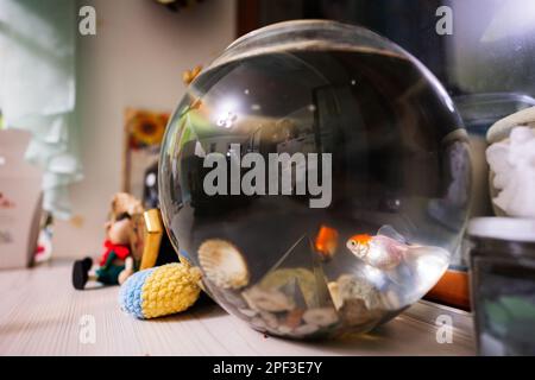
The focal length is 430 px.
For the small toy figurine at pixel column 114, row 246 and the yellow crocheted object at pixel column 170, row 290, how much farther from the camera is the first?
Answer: Looks like 15.7 centimeters.
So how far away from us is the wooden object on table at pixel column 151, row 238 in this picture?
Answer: That's 42.3 centimeters.
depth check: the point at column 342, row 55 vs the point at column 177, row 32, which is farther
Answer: The farther one is the point at column 177, row 32.
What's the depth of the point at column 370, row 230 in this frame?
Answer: Looks like 27.2 centimeters.
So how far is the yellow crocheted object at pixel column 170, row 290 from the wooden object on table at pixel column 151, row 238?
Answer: Roughly 8.4 centimeters in a straight line.
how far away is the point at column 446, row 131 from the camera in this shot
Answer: Looks like 28.6 centimeters.
